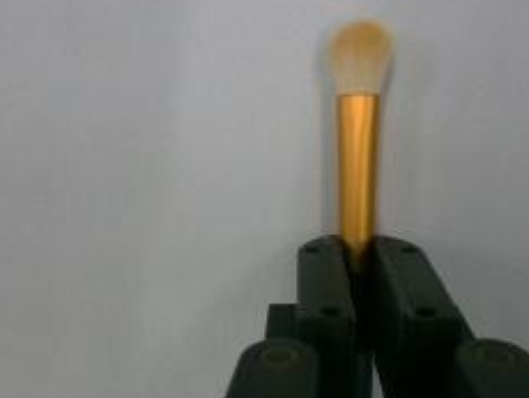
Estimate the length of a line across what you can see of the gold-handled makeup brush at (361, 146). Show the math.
Physical size ≈ 5.0 cm
Opposite edges: (361, 21), (361, 272)
Size in pixels = 272 − 21 = 251 px
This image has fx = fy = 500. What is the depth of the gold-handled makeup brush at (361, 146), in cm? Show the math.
Distance = focal length × physical size / size in pixels = 500 × 5.0 / 251 = 10.0 cm
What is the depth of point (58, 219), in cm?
10.6
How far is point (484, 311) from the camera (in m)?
0.11
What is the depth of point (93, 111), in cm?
10.3
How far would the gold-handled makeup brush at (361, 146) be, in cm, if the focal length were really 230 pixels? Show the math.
Distance = focal length × physical size / size in pixels = 230 × 5.0 / 251 = 4.6 cm
